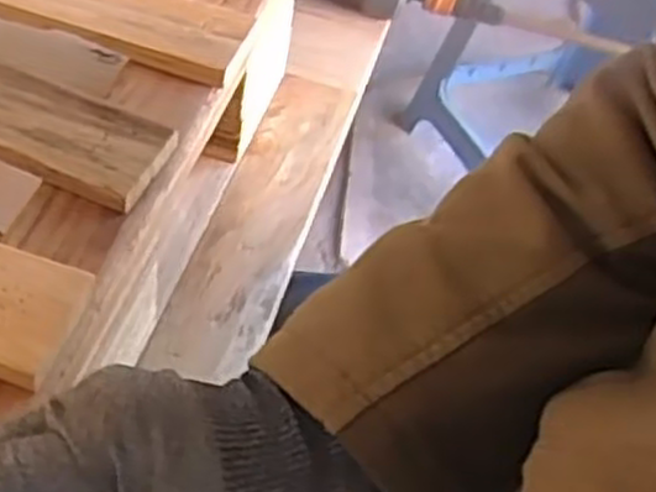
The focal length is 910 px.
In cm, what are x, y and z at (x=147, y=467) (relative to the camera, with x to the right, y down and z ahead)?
(-6.4, 7.8, 31.9)

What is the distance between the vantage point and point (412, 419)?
358mm

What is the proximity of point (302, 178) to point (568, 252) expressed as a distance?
299mm

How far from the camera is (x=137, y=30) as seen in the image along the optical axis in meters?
0.542

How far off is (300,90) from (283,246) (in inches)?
6.33

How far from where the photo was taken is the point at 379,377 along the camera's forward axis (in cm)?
36.3

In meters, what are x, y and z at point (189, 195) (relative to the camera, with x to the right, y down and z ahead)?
(-0.097, -0.034, 0.625)

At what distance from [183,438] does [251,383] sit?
0.171ft

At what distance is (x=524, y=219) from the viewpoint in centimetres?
38.9

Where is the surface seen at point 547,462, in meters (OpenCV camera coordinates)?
(0.065, 0.067, 0.316)

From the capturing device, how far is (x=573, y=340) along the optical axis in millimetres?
376

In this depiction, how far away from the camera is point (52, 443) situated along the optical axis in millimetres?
316

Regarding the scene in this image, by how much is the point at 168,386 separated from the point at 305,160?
34.7 cm

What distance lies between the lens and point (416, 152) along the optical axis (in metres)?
1.587

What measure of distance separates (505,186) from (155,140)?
0.610 feet

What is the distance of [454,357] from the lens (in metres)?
0.367

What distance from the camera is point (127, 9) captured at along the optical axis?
554 millimetres
